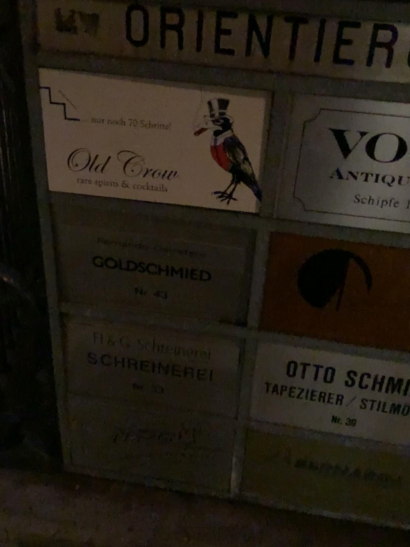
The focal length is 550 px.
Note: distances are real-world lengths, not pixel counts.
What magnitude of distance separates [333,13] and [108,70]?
30 cm

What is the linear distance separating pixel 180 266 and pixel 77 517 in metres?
0.61

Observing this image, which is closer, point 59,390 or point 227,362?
point 227,362

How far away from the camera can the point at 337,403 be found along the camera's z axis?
95cm

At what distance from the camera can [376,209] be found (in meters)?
0.76

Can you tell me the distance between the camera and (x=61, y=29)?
72 cm

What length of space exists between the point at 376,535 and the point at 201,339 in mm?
579

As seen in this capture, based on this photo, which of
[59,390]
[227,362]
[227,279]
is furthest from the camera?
[59,390]

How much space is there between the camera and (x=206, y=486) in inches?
44.6

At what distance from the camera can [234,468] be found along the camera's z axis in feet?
3.53

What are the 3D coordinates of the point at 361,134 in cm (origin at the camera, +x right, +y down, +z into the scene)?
(21, -18, 72)

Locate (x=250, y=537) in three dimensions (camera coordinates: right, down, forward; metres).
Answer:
(0.09, 0.53, 1.11)

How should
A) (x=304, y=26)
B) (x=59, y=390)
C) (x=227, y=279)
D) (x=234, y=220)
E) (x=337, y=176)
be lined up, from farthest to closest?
(x=59, y=390), (x=227, y=279), (x=234, y=220), (x=337, y=176), (x=304, y=26)

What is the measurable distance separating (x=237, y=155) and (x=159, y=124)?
117 millimetres

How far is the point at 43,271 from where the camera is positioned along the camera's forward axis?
933 mm

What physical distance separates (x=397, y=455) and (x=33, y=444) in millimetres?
795

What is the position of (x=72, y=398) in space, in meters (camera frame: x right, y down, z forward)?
(-0.26, 0.24, 1.07)

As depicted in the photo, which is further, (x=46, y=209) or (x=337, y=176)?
(x=46, y=209)

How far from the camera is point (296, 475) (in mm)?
1056

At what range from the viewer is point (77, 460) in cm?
114

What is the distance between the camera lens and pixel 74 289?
0.94 m

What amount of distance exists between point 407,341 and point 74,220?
56 cm

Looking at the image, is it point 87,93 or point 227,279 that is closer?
point 87,93
